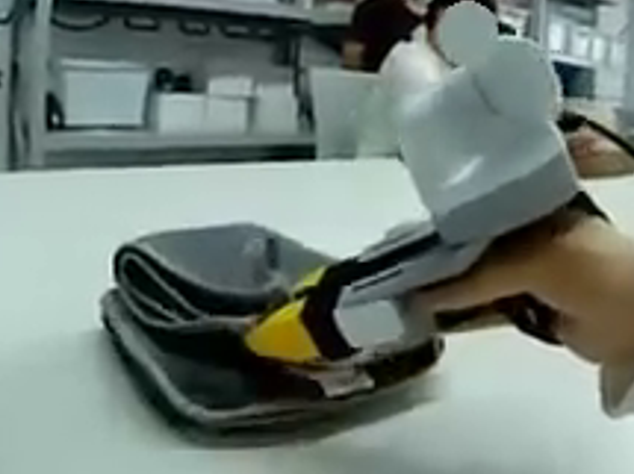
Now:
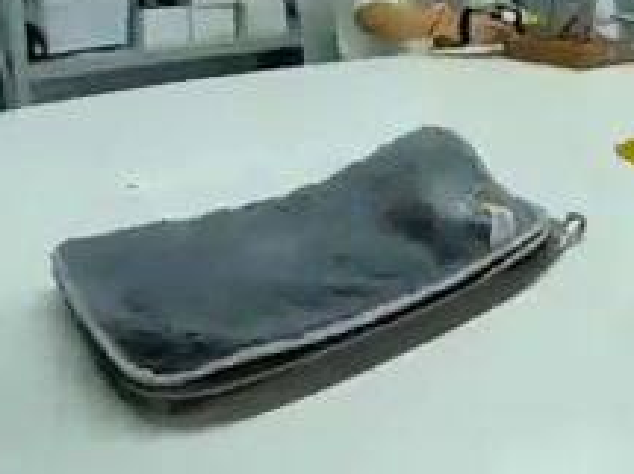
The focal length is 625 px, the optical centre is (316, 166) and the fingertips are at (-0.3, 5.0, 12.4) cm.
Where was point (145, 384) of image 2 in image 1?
[190, 416]
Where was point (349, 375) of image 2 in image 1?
[381, 418]
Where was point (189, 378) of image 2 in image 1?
[232, 416]
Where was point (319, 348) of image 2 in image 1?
[359, 394]
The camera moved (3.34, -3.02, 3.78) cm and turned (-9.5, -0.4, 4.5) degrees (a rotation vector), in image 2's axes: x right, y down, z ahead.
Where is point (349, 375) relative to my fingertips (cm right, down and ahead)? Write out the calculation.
Match in image 1: (381, 418)
Lens distortion: large, but it mostly cancels out here
With the camera's turn undone = (381, 418) rotated by (9.5, 0.4, -4.5) degrees = (397, 299)
Shift in y = 299 - 375 = -76 px
Pixels from centre = 299 - 166 = 133 px
Depth = (focal length * move down - pixels from centre * move ahead) / shift = (625 * (-3.02) - 133 * 3.78) / (-76) = (-1887.5 - 502.74) / (-76) = -2390.24 / (-76) = 31.5 cm
Right of the camera ~ 1.7 cm
Down from the camera ~ 10.9 cm
From the fingertips = (right, down, depth) - fingertips = (1.7, 10.9, 31.5) - (-0.3, 5.0, 12.4) = (2.0, 5.9, 19.1) cm
Between the fingers? no
